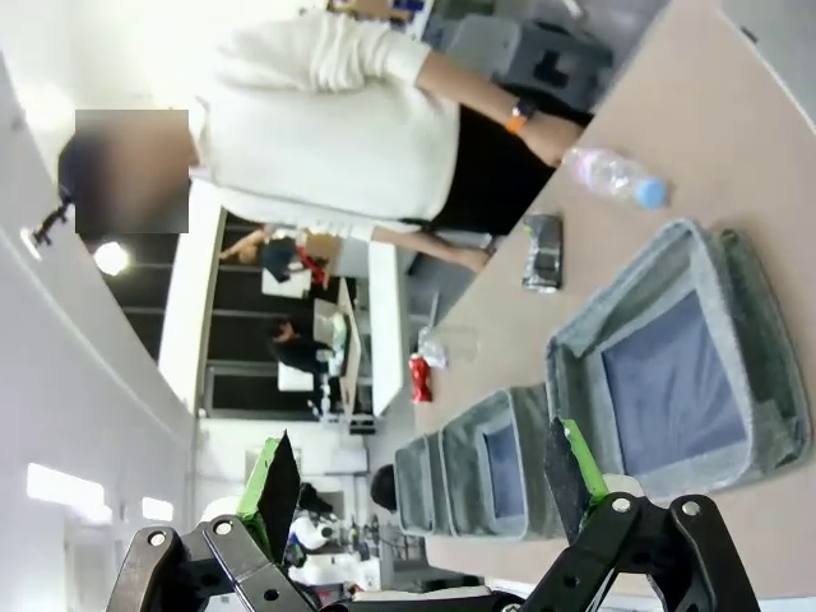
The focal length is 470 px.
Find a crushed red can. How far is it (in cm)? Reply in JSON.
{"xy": [421, 370], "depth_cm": 119.7}
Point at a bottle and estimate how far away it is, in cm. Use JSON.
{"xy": [616, 177], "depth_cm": 48.1}
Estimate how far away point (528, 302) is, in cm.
74.5
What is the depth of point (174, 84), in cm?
347.6
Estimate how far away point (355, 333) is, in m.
3.20
